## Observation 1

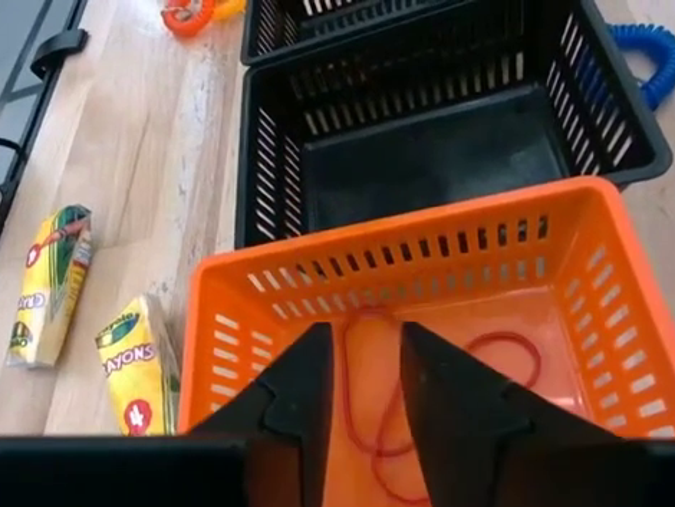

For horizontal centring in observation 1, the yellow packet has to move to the right.
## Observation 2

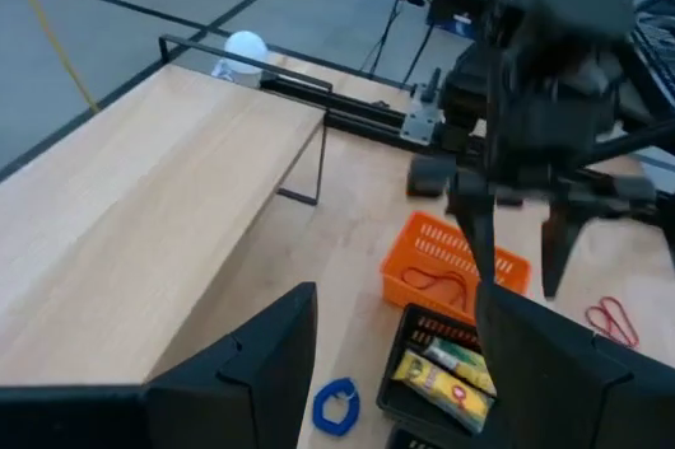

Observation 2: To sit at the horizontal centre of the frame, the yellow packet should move left.
